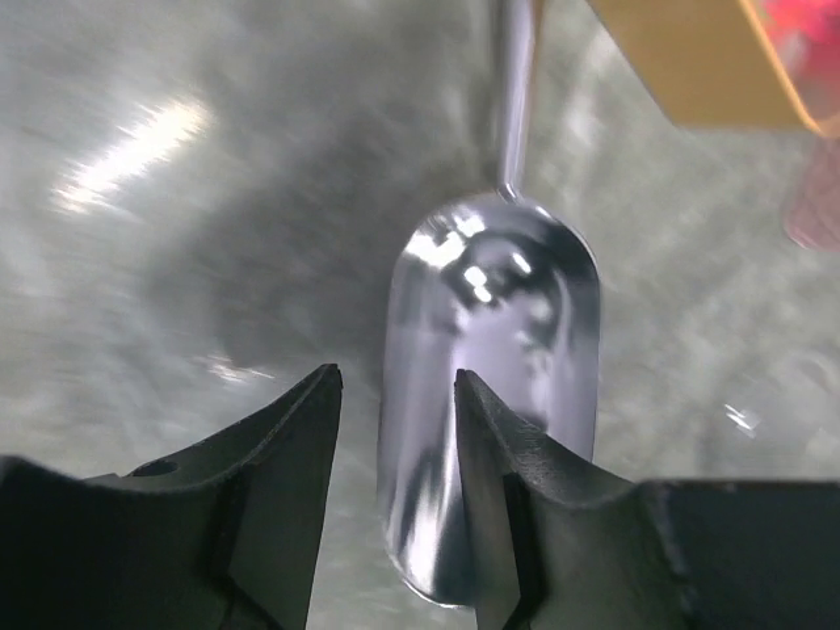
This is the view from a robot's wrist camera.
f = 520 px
Q: Is the shiny metal scoop at pixel (x=496, y=289) left or right of the gripper, and by how much (cm)? Leave out the unit. Use signs: + is left.
A: -3
Q: How far in front of the end effector tip, along its axis, is the shiny metal scoop at pixel (x=496, y=289) (cm)? Leave out the unit.
A: 4
